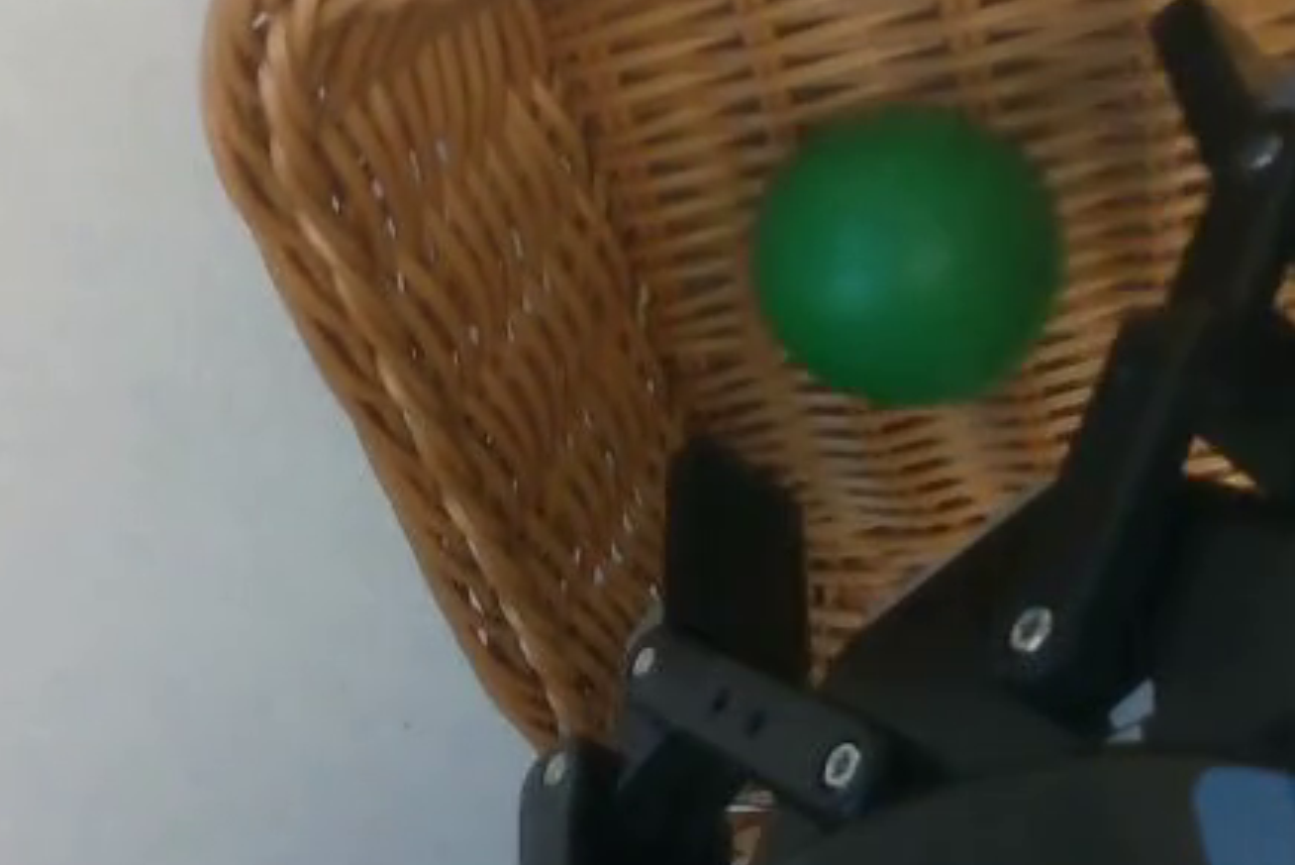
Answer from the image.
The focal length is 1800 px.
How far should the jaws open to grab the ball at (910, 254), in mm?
~45 millimetres

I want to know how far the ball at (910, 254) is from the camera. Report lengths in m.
~0.249 metres

